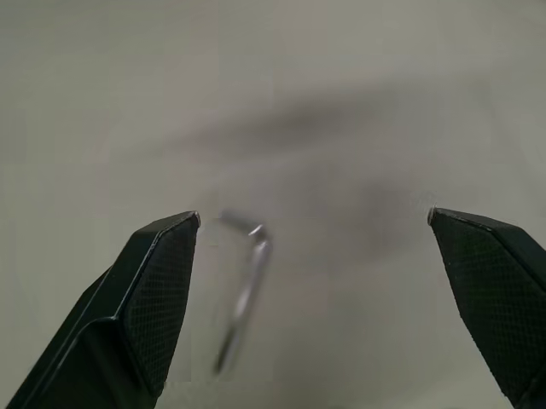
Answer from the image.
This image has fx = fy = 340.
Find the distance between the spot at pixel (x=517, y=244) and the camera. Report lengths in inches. It's roughly 2.7 inches from the lens.
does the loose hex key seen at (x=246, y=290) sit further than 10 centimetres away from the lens yes
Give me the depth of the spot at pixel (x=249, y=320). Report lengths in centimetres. Maybe 13.7 centimetres.
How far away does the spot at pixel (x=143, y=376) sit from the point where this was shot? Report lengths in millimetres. About 64 millimetres.
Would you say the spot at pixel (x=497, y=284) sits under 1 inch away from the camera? no
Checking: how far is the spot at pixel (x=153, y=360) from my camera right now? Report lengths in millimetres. Close to 66 millimetres.
